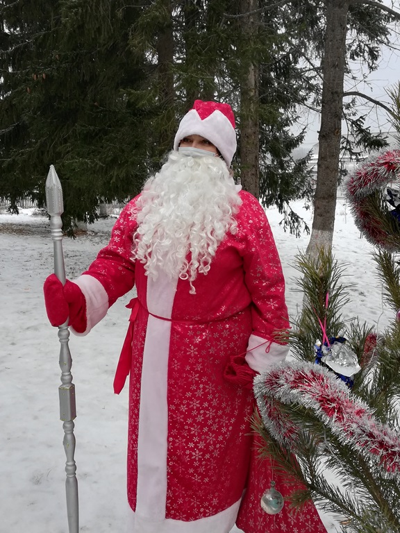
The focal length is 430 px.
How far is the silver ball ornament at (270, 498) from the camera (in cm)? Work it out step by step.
Edge pixels: (272, 481), (272, 515)
Physical size ≈ 13.5 cm
Size in the image = 515 - 481 = 34 px
Depth = focal length * physical size / size in the image = 430 * 13.5 / 34 = 170.7 cm
